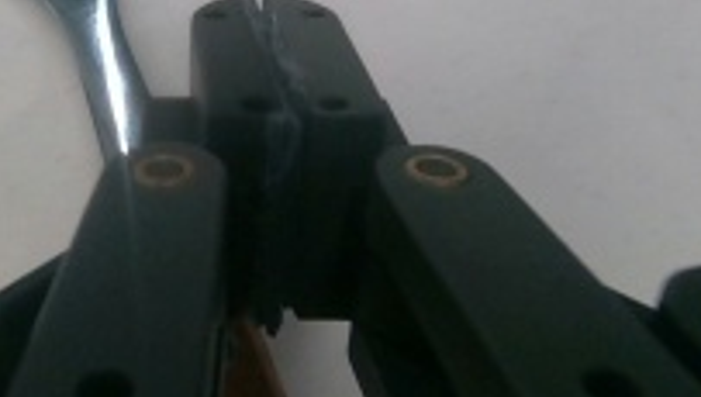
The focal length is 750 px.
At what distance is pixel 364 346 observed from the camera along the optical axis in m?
0.088

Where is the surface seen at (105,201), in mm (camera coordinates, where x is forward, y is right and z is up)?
(71, -24, 0)

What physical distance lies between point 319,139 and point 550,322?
0.031 metres

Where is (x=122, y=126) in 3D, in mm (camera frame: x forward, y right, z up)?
(102, -32, 10)

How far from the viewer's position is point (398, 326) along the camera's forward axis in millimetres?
81

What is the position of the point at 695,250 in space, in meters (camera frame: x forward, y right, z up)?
(0.128, 0.052, -0.007)

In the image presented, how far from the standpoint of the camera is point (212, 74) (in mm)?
87

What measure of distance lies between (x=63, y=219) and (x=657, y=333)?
0.073 m

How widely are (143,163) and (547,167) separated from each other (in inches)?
2.63

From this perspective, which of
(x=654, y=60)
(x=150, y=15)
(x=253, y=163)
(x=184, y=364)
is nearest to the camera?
(x=184, y=364)

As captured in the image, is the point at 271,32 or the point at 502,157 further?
the point at 502,157

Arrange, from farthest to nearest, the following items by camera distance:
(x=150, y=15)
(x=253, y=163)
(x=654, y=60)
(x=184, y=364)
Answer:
(x=654, y=60)
(x=150, y=15)
(x=253, y=163)
(x=184, y=364)

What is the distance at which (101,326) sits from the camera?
0.058 meters

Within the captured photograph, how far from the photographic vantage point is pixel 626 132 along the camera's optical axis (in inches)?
4.89

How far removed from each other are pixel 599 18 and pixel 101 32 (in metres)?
0.076

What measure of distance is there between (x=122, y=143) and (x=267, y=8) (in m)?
0.028

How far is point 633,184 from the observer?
125 millimetres

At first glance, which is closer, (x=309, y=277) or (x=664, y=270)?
(x=309, y=277)

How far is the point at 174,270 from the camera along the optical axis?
0.065m

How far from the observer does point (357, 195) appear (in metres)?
0.086

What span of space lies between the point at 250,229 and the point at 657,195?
0.229 ft

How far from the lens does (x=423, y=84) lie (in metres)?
0.115

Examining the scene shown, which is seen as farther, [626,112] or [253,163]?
[626,112]
